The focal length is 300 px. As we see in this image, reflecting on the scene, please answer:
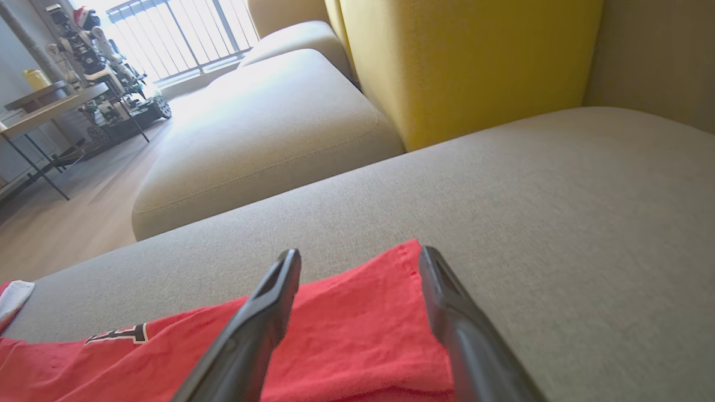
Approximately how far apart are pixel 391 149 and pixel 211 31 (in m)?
3.726

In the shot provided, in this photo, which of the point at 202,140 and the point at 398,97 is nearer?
the point at 398,97

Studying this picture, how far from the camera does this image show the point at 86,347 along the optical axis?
0.685 feet

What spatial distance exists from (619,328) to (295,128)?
0.570 m

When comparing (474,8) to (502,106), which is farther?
(502,106)

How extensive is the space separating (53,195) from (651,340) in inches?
110.17

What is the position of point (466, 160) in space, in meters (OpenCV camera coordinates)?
(0.119, -0.044, 0.332)

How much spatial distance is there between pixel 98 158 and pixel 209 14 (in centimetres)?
201.3

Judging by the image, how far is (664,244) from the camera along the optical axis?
19.0 cm

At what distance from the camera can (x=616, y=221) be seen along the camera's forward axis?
0.214 m

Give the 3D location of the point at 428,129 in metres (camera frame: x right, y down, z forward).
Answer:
(0.124, -0.123, 0.532)

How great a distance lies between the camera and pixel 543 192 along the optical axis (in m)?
0.255

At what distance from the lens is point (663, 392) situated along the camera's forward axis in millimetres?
128

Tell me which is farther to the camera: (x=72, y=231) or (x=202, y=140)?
(x=72, y=231)

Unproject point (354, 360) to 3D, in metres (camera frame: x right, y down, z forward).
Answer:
(-0.002, 0.088, 0.157)

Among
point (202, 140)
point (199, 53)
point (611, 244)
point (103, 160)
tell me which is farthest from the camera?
point (199, 53)

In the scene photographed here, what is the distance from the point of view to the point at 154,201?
1.814ft

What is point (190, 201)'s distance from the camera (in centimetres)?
54.5

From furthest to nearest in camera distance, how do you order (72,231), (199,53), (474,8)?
(199,53), (72,231), (474,8)

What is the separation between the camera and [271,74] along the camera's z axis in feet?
3.627

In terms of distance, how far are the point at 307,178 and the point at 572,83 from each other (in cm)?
46.8

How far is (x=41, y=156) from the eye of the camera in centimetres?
219.2

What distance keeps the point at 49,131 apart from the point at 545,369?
3.541 m
